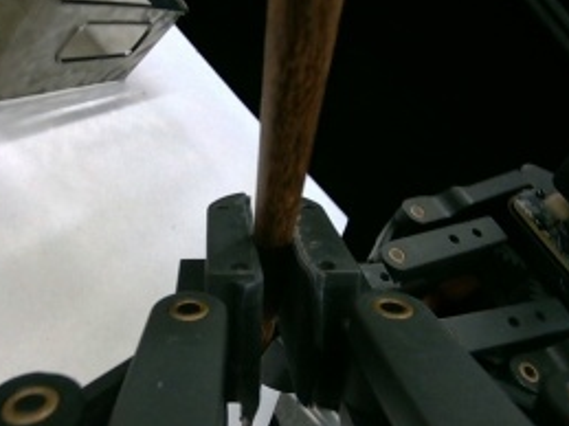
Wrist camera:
Input: From where this photo was taken, how far away is the spot at <163, 45>? Reply in plain English.
Output: The distance from the camera to the spot at <163, 45> is 45.6 cm.
Input: What depth does the camera see the wooden chopstick near <297, 91> at? Reply in plain English.
Output: The depth of the wooden chopstick near <297, 91> is 6.4 cm.
Input: Which one is closer to the lens, the spot at <422, 268> or the spot at <124, 255>, in this image? Reply in plain English.
Output: Of the spot at <422, 268> and the spot at <124, 255>, the one in front from the camera's view is the spot at <422, 268>.
Input: Is the spot at <9, 251> nearer than 8 cm to the camera or not? (yes/no)
Output: no
Input: how far away is the spot at <530, 275> from the camera in this shot
Reply in plain English.
Output: From where the picture was taken, the spot at <530, 275> is about 16.2 cm away.
